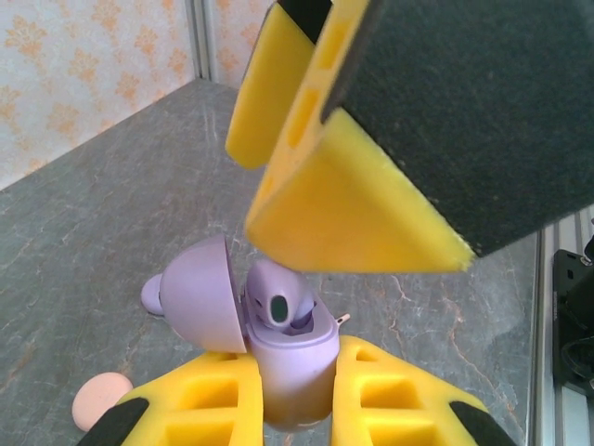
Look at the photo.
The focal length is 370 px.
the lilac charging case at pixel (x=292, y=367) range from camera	2.9 in.
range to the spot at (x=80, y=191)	20.7 in.
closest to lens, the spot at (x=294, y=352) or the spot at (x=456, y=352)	The spot at (x=294, y=352).
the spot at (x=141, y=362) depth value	14.1 in.
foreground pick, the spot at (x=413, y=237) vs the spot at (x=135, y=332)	The spot at (x=413, y=237).
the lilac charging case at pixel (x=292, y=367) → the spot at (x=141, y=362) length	13.3 in.
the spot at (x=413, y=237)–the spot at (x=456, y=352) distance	15.3 in.
